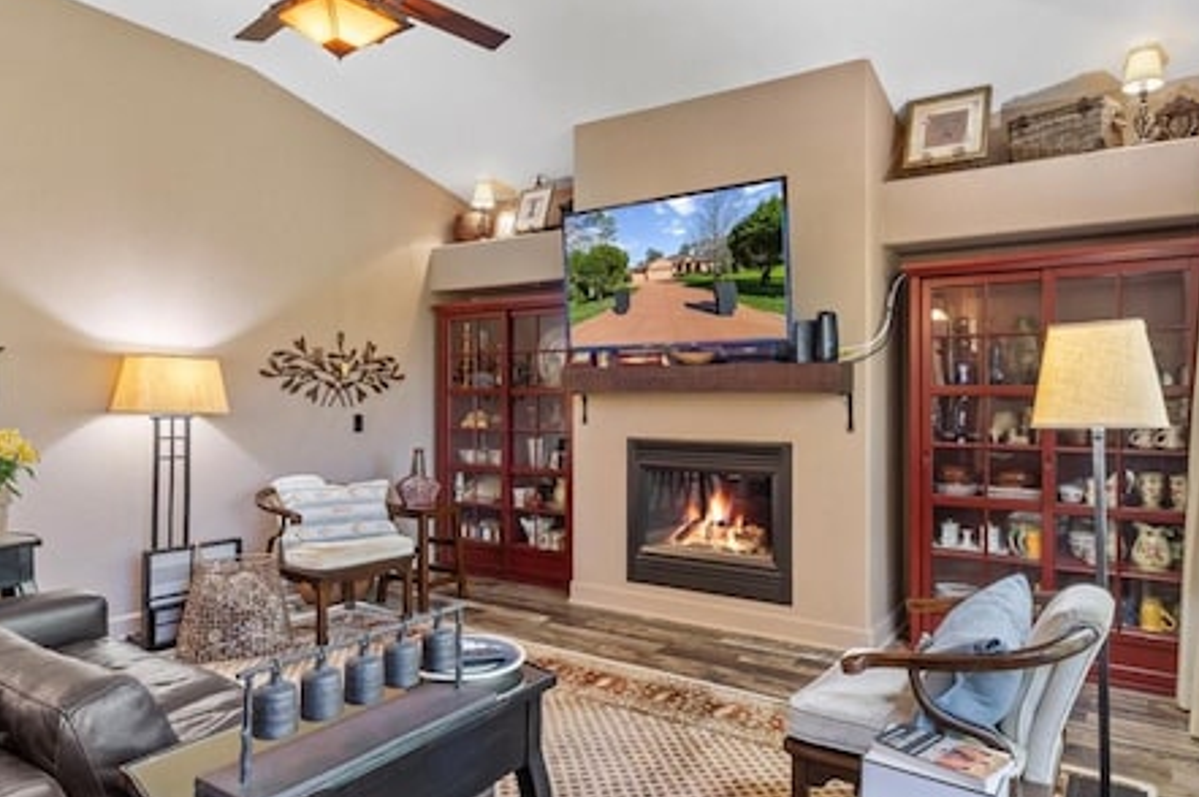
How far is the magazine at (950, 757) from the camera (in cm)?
173.4
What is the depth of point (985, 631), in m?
1.94
